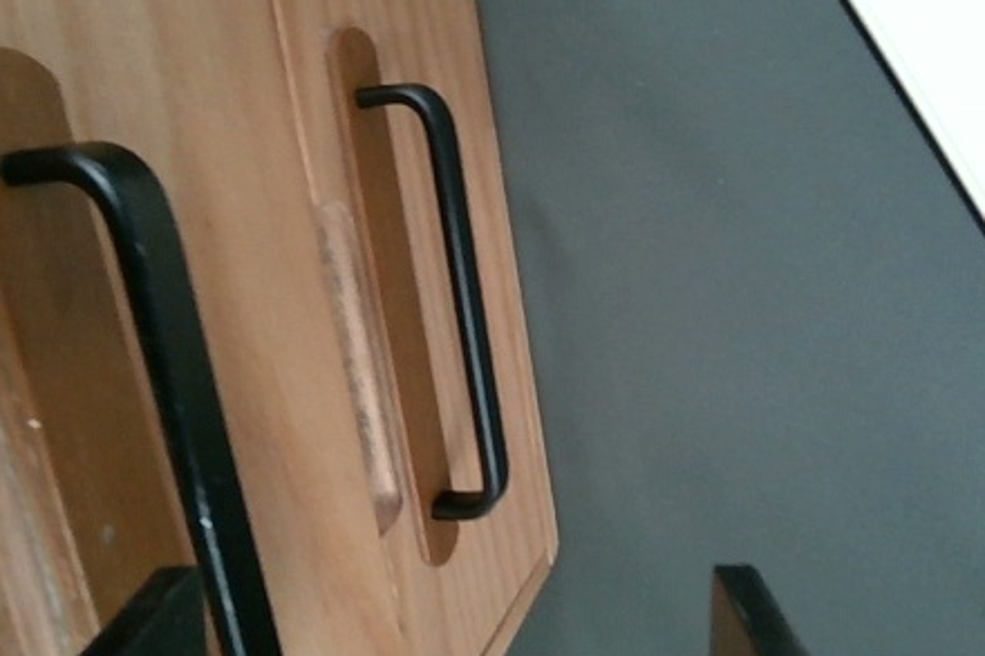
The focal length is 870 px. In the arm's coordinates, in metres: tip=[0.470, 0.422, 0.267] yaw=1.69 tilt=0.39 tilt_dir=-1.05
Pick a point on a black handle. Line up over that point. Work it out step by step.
Black handle: pixel (106, 171)
Going straight down, the gripper lands at: (698, 237)
Gap right in the image ≈ -0.073 m
Gap up in the image ≈ 0.071 m
Image right, in the arm's axes = (cos(yaw), sin(yaw)) = (cos(1.69), sin(1.69)) = (-0.119, 0.993)
Image up, in the arm's axes = (-sin(yaw), cos(yaw)) = (-0.993, -0.119)
Move = gap right * image right + gap up * image up = -0.073 * (-0.119, 0.993) + 0.071 * (-0.993, -0.119) = (-0.062, -0.081) m
New position = tip + move = (0.470, 0.422) + (-0.062, -0.081) = (0.408, 0.341) m
Length of the move = sqrt((-0.062)^2 + (-0.081)^2) = 0.102 m
Already lined up (within 0.02 m)? 0.102 >= 0.02, so no
